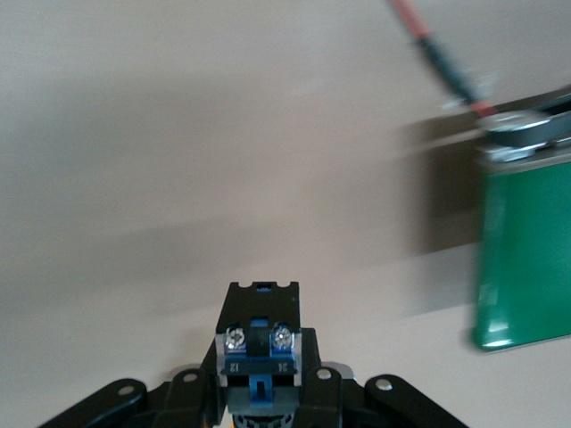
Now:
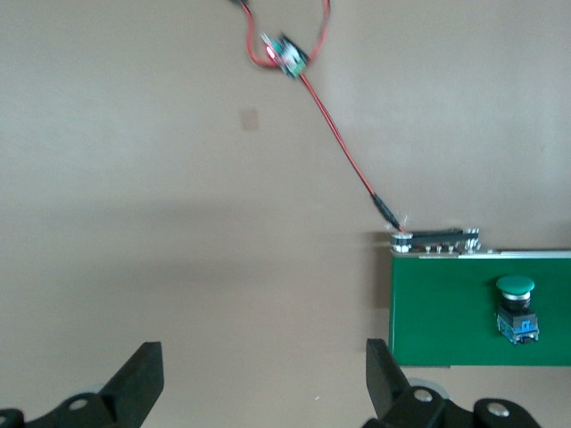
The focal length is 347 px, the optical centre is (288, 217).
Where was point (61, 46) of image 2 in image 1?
out of view
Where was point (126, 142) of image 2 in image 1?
out of view
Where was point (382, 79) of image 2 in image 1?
out of view
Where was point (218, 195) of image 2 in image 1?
[76, 111]
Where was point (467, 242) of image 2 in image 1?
out of view
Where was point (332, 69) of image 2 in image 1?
out of view
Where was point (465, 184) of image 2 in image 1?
out of view
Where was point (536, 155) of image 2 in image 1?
out of view
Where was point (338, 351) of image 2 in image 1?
[375, 327]
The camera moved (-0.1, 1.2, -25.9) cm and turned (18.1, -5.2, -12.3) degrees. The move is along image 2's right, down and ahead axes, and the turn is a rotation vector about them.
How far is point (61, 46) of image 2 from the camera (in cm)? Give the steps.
Match in image 1: out of view, so can't triangulate
Depth by eye ≈ 46.8 cm
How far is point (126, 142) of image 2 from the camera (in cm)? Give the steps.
Match in image 1: out of view, so can't triangulate
Depth by eye ≈ 48.7 cm
